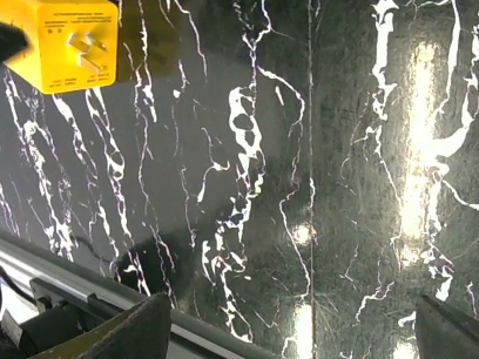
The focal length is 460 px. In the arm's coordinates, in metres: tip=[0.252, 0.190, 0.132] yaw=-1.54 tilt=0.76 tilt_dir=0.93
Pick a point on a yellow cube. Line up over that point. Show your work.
Yellow cube: at (69, 24)
Spot straight below the gripper: (434, 201)
Error right in the picture ≈ -0.239 m
Error up in the picture ≈ 0.087 m
Picture right, in the arm's axes = (cos(yaw), sin(yaw)) = (cos(-1.54), sin(-1.54)) = (0.031, -1.000)
Picture up, in the arm's axes = (-sin(yaw), cos(yaw)) = (1.000, 0.031)
Move = error right × picture right + error up × picture up = -0.239 × (0.031, -1.000) + 0.087 × (1.000, 0.031) = (0.080, 0.242) m
Goal = tip + move = (0.252, 0.190) + (0.080, 0.242) = (0.332, 0.432) m
Distance to move = √(0.080² + 0.242²) = 0.255 m
Already lined up (within 0.02 m)? 0.255 ≥ 0.02, so no
